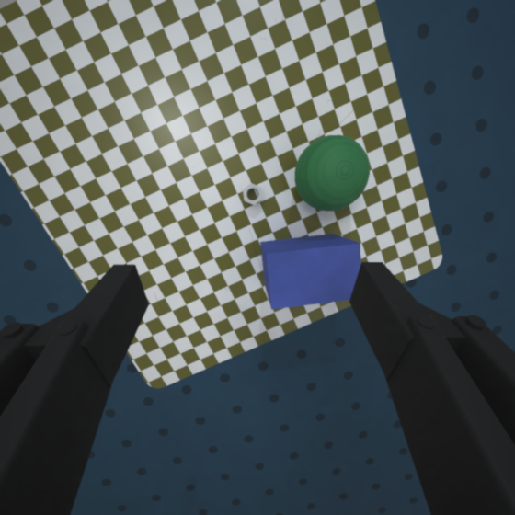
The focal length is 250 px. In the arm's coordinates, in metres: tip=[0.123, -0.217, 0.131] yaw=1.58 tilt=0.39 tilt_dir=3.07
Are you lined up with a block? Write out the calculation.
Block: at (310, 269)
Where the gripper would land: (244, 234)
Gap right in the picture ≈ 0.056 m
Gap up in the picture ≈ -0.024 m
Picture right, in the arm's axes = (cos(yaw), sin(yaw)) = (cos(1.58), sin(1.58)) = (-0.009, 1.000)
Picture up, in the arm's axes = (-sin(yaw), cos(yaw)) = (-1.000, -0.009)
Move = gap right × picture right + gap up × picture up = 0.056 × (-0.009, 1.000) + (-0.024) × (-1.000, -0.009) = (0.023, 0.056) m
Target = tip + move = (0.123, -0.217) + (0.023, 0.056) = (0.146, -0.161) m
Distance to move = √(0.023² + 0.056²) = 0.061 m
Lined up (within 0.02 m)? 0.061 ≥ 0.02, so no
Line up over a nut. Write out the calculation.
Nut: at (258, 191)
Where the gripper would land: (244, 234)
Gap right in the picture ≈ 0.014 m
Gap up in the picture ≈ 0.045 m
Picture right, in the arm's axes = (cos(yaw), sin(yaw)) = (cos(1.58), sin(1.58)) = (-0.009, 1.000)
Picture up, in the arm's axes = (-sin(yaw), cos(yaw)) = (-1.000, -0.009)
Move = gap right × picture right + gap up × picture up = 0.014 × (-0.009, 1.000) + 0.045 × (-1.000, -0.009) = (-0.045, 0.014) m
Target = tip + move = (0.123, -0.217) + (-0.045, 0.014) = (0.078, -0.203) m
Distance to move = √((-0.045)² + 0.014²) = 0.047 m
Lined up before moving (within 0.02 m)? 0.047 ≥ 0.02, so no
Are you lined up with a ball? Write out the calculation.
Ball: at (332, 173)
Where the gripper would land: (244, 234)
Gap right in the picture ≈ 0.071 m
Gap up in the picture ≈ 0.056 m
Picture right, in the arm's axes = (cos(yaw), sin(yaw)) = (cos(1.58), sin(1.58)) = (-0.009, 1.000)
Picture up, in the arm's axes = (-sin(yaw), cos(yaw)) = (-1.000, -0.009)
Move = gap right × picture right + gap up × picture up = 0.071 × (-0.009, 1.000) + 0.056 × (-1.000, -0.009) = (-0.057, 0.070) m
Target = tip + move = (0.123, -0.217) + (-0.057, 0.070) = (0.066, -0.147) m
Distance to move = √((-0.057)² + 0.070²) = 0.090 m
Lined up (within 0.02 m)? 0.090 ≥ 0.02, so no
